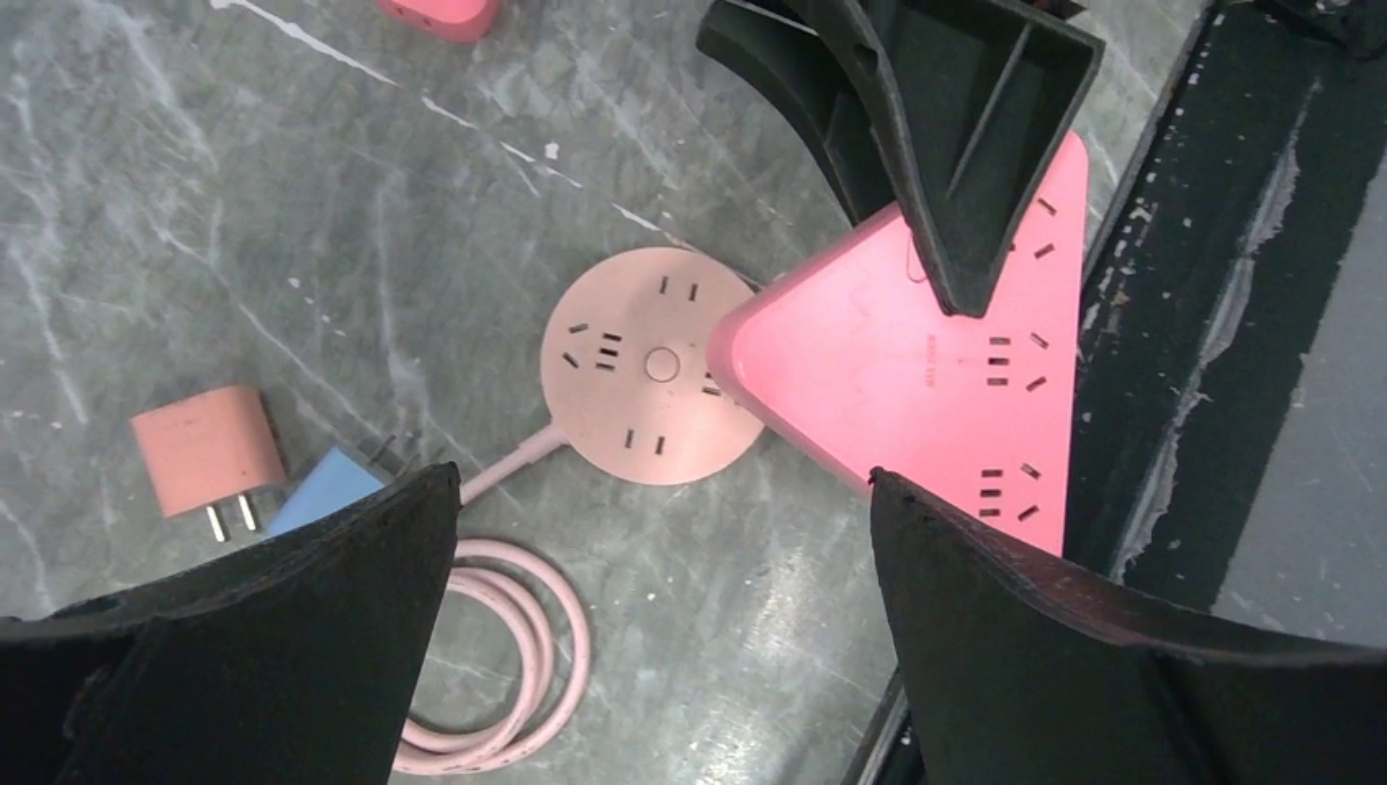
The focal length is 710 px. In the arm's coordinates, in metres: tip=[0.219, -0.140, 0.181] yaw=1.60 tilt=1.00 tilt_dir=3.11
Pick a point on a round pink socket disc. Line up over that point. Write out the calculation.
Round pink socket disc: at (648, 417)
Spot straight below the gripper: (643, 478)
Gap right in the image ≈ 0.002 m
Gap up in the image ≈ 0.025 m
Image right, in the arm's axes = (cos(yaw), sin(yaw)) = (cos(1.60), sin(1.60)) = (-0.029, 1.000)
Image up, in the arm's axes = (-sin(yaw), cos(yaw)) = (-1.000, -0.029)
Move = gap right * image right + gap up * image up = 0.002 * (-0.029, 1.000) + 0.025 * (-1.000, -0.029) = (-0.025, 0.001) m
Target = tip + move = (0.219, -0.140) + (-0.025, 0.001) = (0.194, -0.139) m
Length of the move = sqrt((-0.025)^2 + 0.001^2) = 0.025 m
Lined up before moving (within 0.02 m)? 0.025 >= 0.02, so no
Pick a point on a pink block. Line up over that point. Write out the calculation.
Pink block: at (903, 388)
Spot straight below the gripper: (643, 478)
Gap right in the image ≈ 0.075 m
Gap up in the image ≈ 0.027 m
Image right, in the arm's axes = (cos(yaw), sin(yaw)) = (cos(1.60), sin(1.60)) = (-0.029, 1.000)
Image up, in the arm's axes = (-sin(yaw), cos(yaw)) = (-1.000, -0.029)
Move = gap right * image right + gap up * image up = 0.075 * (-0.029, 1.000) + 0.027 * (-1.000, -0.029) = (-0.029, 0.074) m
Target = tip + move = (0.219, -0.140) + (-0.029, 0.074) = (0.190, -0.066) m
Length of the move = sqrt((-0.029)^2 + 0.074^2) = 0.079 m
Lined up before moving (within 0.02 m)? 0.079 >= 0.02, so no
